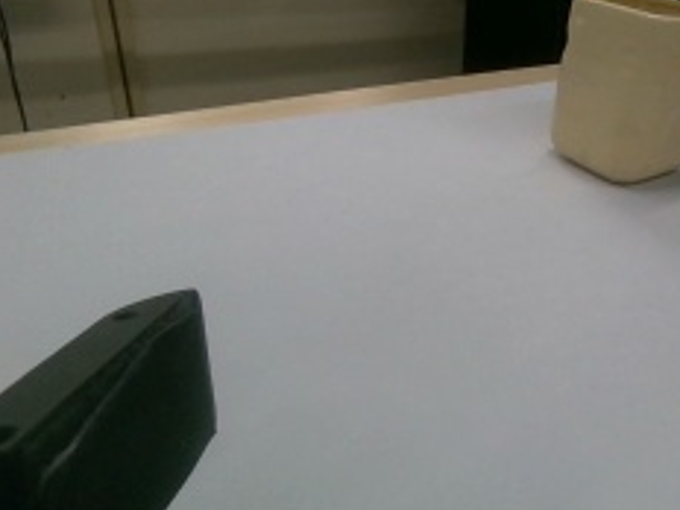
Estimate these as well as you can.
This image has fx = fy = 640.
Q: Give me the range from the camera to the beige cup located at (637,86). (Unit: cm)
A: It's roughly 36.9 centimeters from the lens.
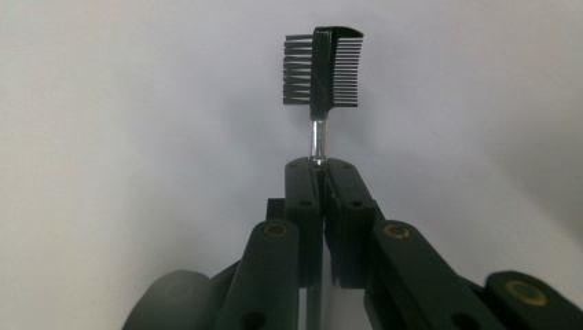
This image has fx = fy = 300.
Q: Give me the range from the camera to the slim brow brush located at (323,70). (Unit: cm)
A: It's roughly 8.0 centimeters from the lens.
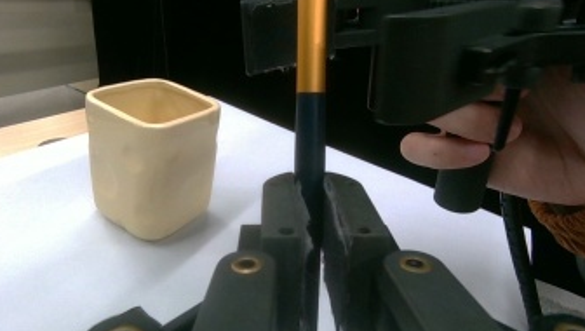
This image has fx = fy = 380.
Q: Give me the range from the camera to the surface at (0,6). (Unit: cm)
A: It's roughly 125.4 centimeters from the lens.
